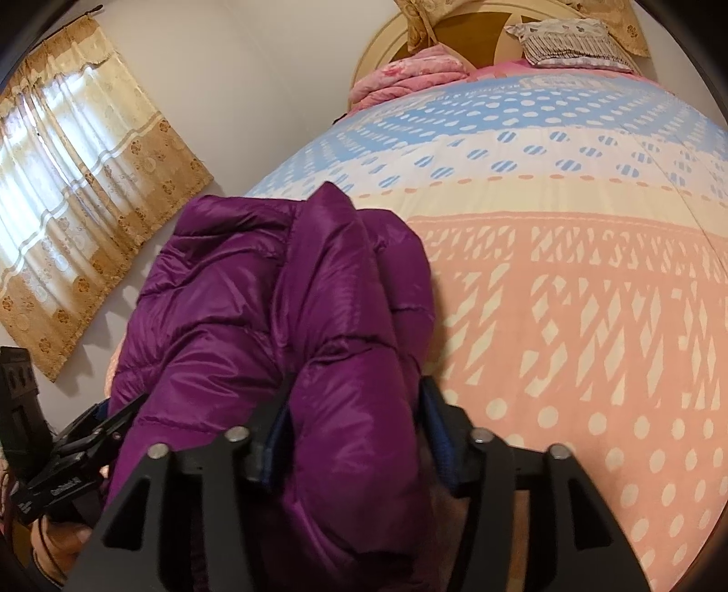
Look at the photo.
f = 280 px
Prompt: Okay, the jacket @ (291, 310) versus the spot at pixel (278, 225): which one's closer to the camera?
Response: the jacket @ (291, 310)

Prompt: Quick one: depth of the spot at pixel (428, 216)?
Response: 0.228 meters

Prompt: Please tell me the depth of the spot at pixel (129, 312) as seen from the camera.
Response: 1.097 meters

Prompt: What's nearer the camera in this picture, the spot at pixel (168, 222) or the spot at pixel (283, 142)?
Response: the spot at pixel (168, 222)

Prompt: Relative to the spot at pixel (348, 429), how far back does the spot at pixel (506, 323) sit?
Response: 0.052 meters

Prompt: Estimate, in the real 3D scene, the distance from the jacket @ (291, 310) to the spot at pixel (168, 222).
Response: 1.548 meters

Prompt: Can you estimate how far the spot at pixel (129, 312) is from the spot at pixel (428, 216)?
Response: 1.508 meters

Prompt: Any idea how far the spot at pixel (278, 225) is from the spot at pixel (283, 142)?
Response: 2.007 meters

